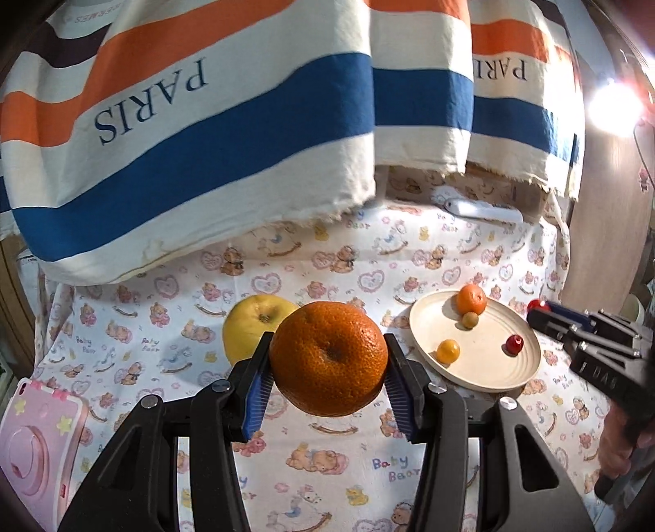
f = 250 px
### What's the distance to the orange near (328,355) from the camera position, in metres? Reply in plain English.
Roughly 0.088 m.

### Does the orange near (328,355) fit in 0.098 m of space side to side?
Yep

